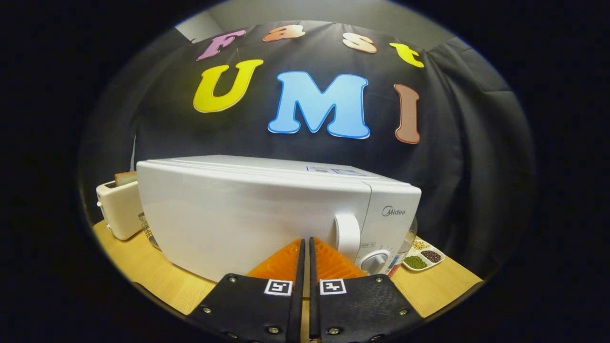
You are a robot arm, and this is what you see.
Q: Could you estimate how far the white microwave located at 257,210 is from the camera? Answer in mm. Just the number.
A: 130
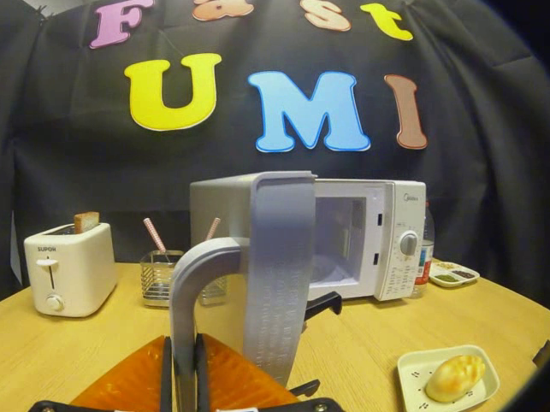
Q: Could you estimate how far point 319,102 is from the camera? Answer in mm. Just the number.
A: 780
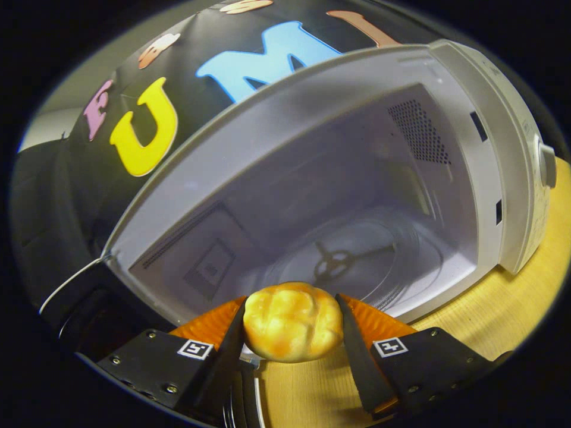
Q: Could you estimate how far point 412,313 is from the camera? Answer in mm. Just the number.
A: 120
